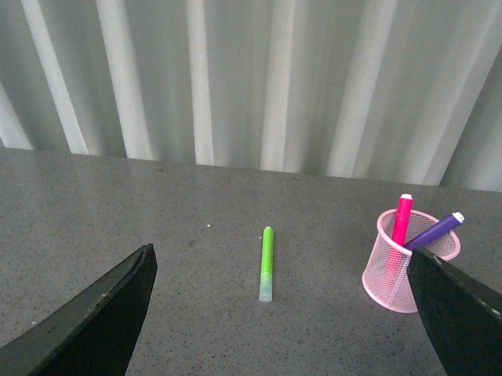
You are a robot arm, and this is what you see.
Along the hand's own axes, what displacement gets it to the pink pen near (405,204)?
right: 6.5 inches / down: 4.6 inches / forward: 8.6 inches

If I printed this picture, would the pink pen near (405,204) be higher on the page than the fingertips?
yes

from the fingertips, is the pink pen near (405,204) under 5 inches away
no

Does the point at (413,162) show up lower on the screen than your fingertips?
no

